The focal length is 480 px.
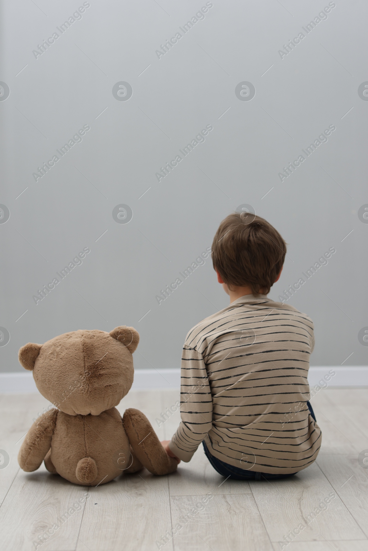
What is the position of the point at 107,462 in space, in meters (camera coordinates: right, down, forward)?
(-0.19, 0.45, 1.17)

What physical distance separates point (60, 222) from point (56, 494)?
129 cm

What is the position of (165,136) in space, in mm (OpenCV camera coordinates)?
(-84, -622, 2164)

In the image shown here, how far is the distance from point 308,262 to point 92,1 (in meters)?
1.51

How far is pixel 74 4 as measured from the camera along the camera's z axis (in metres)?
2.12

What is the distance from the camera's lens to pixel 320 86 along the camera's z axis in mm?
2193

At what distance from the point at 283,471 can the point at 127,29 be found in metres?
1.90

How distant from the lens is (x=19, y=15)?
2.11m

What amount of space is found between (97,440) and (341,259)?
152cm

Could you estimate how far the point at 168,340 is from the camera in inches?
87.4

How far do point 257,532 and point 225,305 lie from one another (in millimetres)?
1299

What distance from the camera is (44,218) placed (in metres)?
2.16

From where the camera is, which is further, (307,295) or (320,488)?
(307,295)

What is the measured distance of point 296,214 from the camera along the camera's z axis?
222cm

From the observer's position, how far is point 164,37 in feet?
7.03

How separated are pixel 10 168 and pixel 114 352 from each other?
1.33 metres

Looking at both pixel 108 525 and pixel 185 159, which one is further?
pixel 185 159

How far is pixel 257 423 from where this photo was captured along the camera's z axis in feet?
3.63

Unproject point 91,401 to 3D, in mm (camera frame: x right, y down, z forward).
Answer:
(-216, 294, 1126)

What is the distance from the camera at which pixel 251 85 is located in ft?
7.13

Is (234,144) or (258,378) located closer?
(258,378)
